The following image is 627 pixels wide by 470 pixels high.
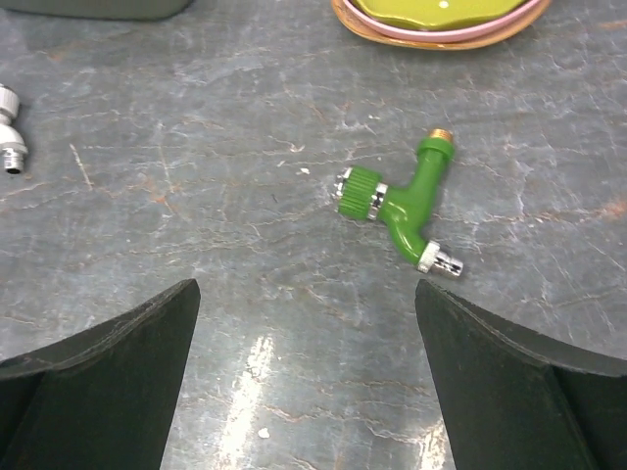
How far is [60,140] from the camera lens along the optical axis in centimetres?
39.6

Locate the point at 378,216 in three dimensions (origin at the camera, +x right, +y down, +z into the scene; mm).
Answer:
(48, -14, 278)

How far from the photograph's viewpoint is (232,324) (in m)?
0.292

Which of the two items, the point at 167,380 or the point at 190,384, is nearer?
the point at 167,380

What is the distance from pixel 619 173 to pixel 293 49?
0.971 feet

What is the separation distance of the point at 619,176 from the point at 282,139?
0.261 meters

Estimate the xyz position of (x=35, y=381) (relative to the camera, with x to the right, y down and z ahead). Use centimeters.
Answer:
(-4.6, 2.4, 6.3)

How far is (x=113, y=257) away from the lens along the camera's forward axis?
13.16 inches

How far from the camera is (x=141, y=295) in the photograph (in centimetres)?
31.6

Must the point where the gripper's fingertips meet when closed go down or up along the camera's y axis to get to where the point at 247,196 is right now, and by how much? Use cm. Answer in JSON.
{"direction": "up", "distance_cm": 5.5}

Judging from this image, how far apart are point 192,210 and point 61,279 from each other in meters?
0.133

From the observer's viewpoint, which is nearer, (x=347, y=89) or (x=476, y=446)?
(x=476, y=446)

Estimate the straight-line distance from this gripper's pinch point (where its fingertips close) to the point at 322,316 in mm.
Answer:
138

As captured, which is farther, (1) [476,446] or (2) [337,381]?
(2) [337,381]

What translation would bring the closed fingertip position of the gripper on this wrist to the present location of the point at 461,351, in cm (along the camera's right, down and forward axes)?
(4.4, 1.1, -4.3)

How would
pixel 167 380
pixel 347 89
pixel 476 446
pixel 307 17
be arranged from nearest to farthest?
pixel 476 446 < pixel 167 380 < pixel 347 89 < pixel 307 17

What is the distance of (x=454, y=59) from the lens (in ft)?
1.101

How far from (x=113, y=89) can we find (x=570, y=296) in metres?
0.459

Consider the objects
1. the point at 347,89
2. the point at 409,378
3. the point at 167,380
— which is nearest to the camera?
the point at 167,380

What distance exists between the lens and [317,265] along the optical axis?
0.295m

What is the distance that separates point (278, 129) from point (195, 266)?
14.1 cm

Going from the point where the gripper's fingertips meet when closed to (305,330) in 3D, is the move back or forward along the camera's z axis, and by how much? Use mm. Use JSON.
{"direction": "forward", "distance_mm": 131}

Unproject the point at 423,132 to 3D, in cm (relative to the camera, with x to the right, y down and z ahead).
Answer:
(9.3, -8.5, 31.7)

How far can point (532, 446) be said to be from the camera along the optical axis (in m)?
0.073

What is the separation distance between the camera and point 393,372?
259mm

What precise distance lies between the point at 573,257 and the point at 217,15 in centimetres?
41.1

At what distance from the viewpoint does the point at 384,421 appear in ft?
0.820
